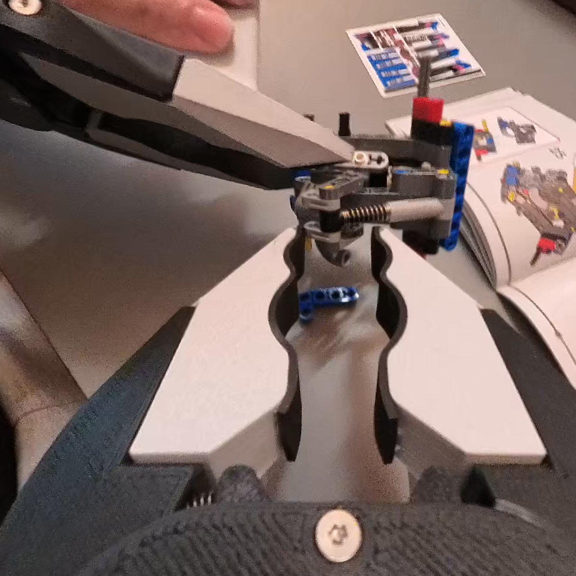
- What's the distance from my viewpoint to the spot at (474, 386) (centimetres)? Roughly is fine.
= 7
- What's the distance from my viewpoint to the spot at (288, 215) (centimetres)? Roughly is fine.
= 23
- What's the distance from my viewpoint to the spot at (293, 445) (centimetres)? Roughly is fine.
= 16
- What's the distance from my viewpoint to the spot at (472, 256) (centimetres)? Roughly is fine.
= 21
- What's the distance from my viewpoint to the spot at (369, 332) (centimetres)? Roughly is fine.
= 20
- What's the distance from my viewpoint to the spot at (192, 10) (centimetres)? Roughly is fine.
= 12
